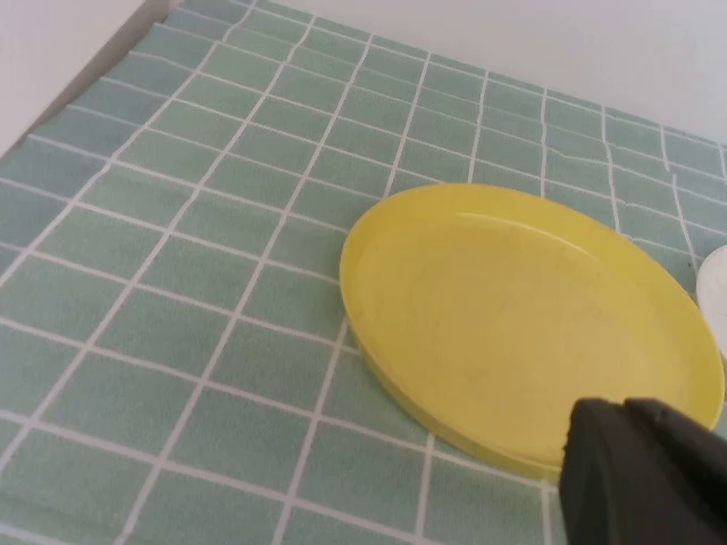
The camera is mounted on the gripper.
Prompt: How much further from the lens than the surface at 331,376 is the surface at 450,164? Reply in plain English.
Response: 16.4 centimeters.

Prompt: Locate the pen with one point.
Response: I can't find the pen in this picture.

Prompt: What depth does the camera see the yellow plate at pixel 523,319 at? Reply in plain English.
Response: It's about 38.3 centimeters away.

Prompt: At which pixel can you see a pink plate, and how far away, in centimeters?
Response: I can't see the pink plate here.

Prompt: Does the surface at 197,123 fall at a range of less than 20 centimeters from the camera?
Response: no

